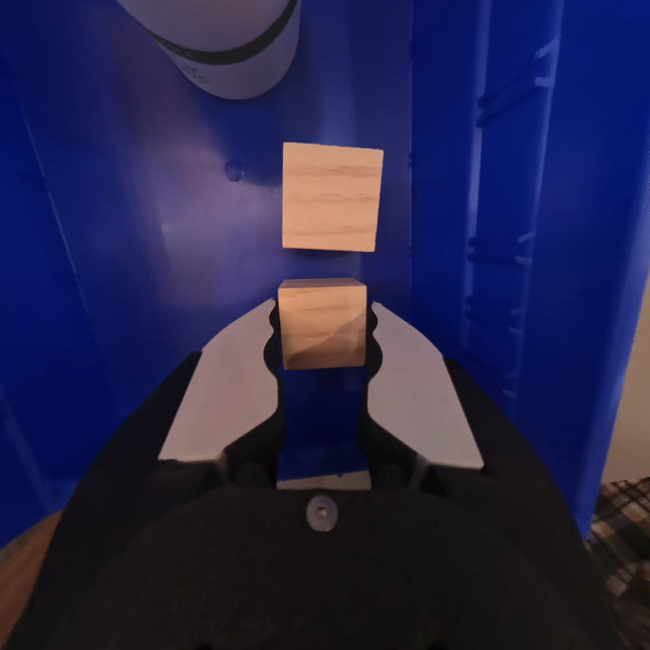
Measured from the camera, the point at (x=470, y=471) is 6 cm away.
The point at (x=480, y=592) lies at a distance from the point at (x=126, y=42) of about 22 cm.
The point at (x=480, y=592) is at a depth of 4 cm.
